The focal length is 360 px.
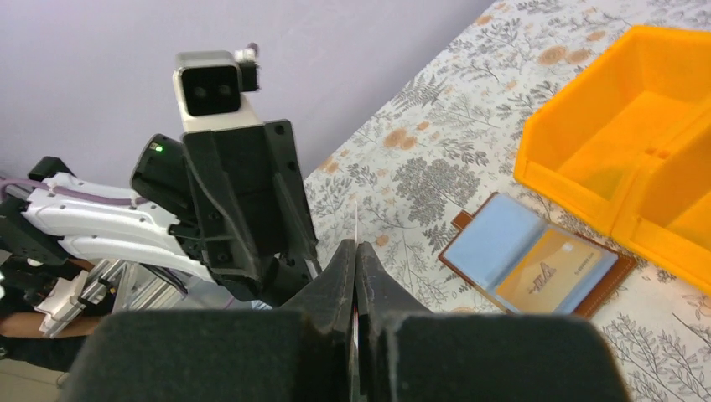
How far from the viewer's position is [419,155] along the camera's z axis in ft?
1.860

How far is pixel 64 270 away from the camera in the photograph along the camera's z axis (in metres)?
1.184

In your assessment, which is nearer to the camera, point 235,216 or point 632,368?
point 235,216

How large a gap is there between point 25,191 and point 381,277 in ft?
1.631

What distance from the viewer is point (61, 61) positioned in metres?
0.556

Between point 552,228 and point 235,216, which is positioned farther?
point 552,228

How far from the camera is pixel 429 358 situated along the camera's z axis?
3.1 centimetres

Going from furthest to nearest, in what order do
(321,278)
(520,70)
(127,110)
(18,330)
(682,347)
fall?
1. (18,330)
2. (127,110)
3. (520,70)
4. (682,347)
5. (321,278)

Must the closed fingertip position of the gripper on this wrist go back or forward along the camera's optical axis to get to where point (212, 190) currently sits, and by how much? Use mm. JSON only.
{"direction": "forward", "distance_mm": 88}

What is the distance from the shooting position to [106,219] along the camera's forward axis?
401 mm

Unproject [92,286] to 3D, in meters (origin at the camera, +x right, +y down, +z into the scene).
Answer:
(-0.842, 0.256, 1.134)

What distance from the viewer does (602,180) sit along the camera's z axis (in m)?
0.364

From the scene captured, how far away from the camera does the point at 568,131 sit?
38.1 centimetres

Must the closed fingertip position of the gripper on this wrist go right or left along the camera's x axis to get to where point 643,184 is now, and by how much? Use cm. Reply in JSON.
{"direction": "right", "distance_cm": 21.5}

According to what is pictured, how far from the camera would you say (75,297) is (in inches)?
44.55

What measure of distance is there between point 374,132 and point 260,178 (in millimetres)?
445

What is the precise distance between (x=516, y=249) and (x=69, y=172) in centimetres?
52.1

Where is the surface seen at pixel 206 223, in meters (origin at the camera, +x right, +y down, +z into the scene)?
(-0.108, 0.013, 0.256)

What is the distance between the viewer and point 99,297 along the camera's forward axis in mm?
1143

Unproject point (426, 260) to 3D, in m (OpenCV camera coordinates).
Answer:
(0.082, 0.067, 0.441)

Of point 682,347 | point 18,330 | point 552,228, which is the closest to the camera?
point 682,347

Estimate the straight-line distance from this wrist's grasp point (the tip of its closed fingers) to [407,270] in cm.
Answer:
31.2

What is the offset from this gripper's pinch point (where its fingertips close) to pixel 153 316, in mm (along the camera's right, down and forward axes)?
(-18, -8, -116)

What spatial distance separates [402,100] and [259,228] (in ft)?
1.647

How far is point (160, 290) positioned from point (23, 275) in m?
0.612

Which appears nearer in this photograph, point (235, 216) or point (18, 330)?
point (235, 216)

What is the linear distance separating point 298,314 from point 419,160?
0.539 m
